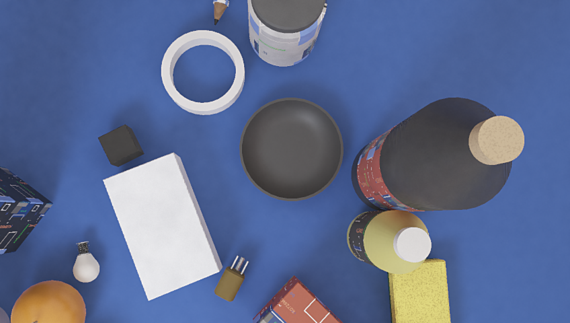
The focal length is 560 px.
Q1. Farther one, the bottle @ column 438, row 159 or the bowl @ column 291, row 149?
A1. The bowl

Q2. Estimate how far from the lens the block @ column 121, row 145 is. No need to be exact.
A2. 62 cm

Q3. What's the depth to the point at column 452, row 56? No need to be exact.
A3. 68 cm

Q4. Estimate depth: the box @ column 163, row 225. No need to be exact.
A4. 59 cm

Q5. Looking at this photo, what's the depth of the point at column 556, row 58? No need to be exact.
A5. 69 cm

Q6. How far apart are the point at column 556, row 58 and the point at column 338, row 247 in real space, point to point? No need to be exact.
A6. 36 cm

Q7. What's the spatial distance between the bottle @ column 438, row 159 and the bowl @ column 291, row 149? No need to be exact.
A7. 28 cm

